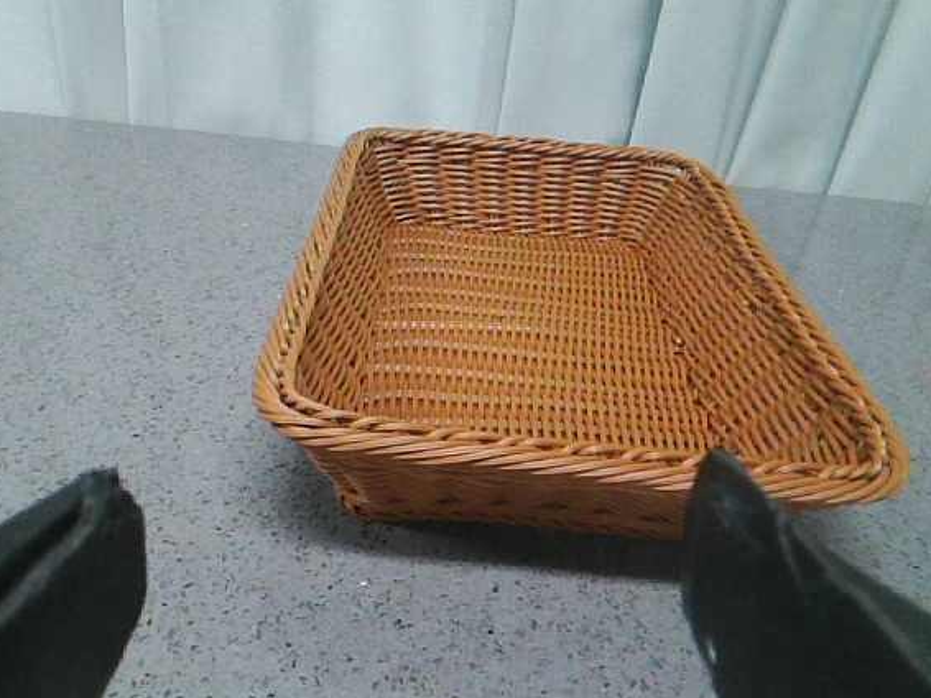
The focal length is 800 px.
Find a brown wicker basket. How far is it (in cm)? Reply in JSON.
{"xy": [522, 328], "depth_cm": 45.1}
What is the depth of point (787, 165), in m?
0.720
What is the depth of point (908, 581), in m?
0.332
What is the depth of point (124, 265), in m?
0.488
